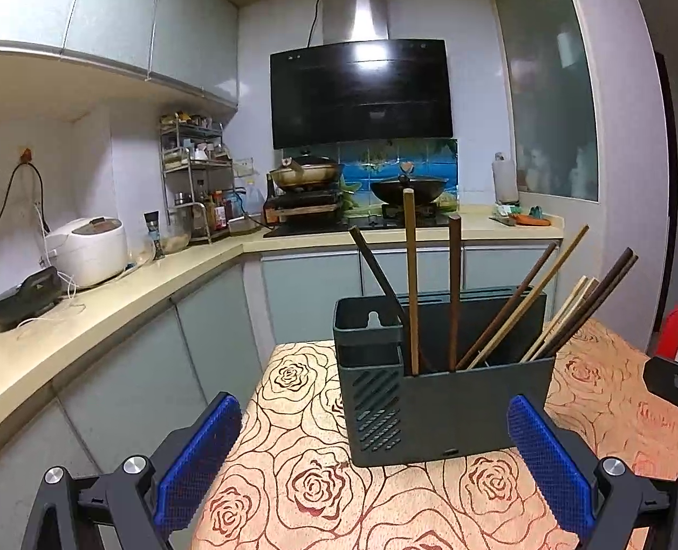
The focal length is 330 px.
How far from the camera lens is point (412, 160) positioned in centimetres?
155.3

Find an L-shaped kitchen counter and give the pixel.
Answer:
(76, 314)

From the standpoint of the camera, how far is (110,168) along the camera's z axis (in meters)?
0.961

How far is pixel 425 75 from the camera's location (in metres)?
1.316

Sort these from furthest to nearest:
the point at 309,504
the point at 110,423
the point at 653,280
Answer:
the point at 653,280, the point at 110,423, the point at 309,504

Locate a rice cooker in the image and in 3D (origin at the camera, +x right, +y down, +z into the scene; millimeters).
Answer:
(89, 249), at (-748, -94, 788)

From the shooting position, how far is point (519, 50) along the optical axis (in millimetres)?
1117

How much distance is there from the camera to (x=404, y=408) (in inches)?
11.00

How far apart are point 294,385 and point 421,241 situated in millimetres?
781

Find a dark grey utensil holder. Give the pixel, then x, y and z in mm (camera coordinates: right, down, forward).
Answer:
(448,405), at (99, 119, 276)

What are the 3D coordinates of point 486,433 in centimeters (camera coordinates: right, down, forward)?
(14.8, 16.0, 28.5)

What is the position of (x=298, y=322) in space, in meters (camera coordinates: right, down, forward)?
(-0.158, 0.179, 1.258)

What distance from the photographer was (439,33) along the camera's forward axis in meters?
1.336

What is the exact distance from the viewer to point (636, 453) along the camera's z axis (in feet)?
0.703

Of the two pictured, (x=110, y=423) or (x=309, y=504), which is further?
(x=110, y=423)

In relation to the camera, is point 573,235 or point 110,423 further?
point 573,235

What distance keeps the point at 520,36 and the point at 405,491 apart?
173.0 centimetres

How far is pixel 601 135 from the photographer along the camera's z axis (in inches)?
26.59

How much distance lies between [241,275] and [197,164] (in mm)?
557

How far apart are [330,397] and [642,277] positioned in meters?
1.049

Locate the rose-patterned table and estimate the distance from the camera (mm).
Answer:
[372, 540], 214 mm
